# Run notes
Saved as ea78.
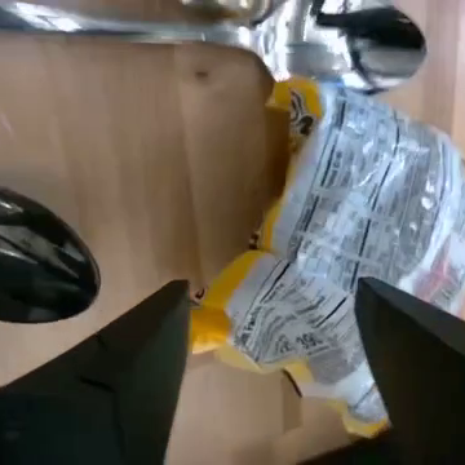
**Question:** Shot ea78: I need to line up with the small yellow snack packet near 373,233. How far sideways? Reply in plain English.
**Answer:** Should be 3.3 cm to the right.

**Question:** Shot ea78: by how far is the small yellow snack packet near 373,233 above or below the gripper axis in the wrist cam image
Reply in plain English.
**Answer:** Shift 0.6 cm up to line up.

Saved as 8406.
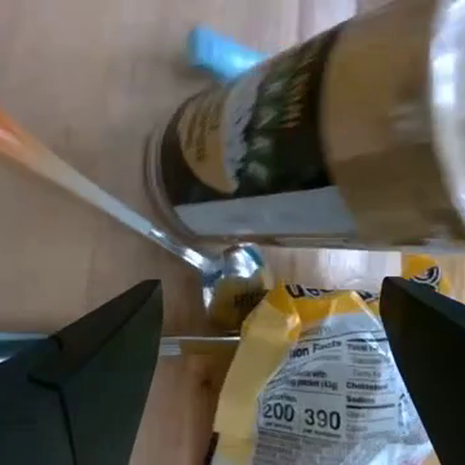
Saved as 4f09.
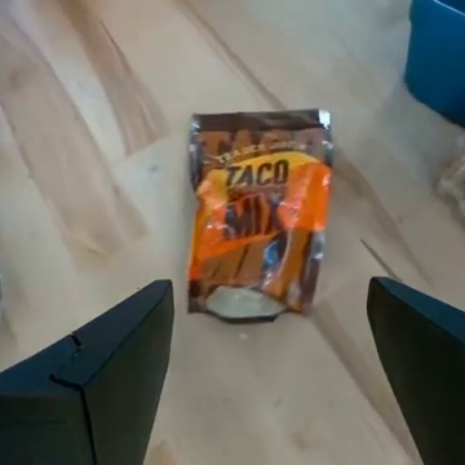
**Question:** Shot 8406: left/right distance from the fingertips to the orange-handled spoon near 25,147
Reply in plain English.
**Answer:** It comes to 7.7 cm to the left.

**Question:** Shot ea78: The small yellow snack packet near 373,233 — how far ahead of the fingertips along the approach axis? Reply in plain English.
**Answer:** 3.5 cm in the pointing direction.

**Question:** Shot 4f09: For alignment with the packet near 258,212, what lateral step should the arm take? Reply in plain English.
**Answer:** About 0.3 cm to the left.

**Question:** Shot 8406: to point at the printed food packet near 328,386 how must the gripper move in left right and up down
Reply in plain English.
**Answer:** You'd go 1.8 cm to the right and 4.2 cm down.

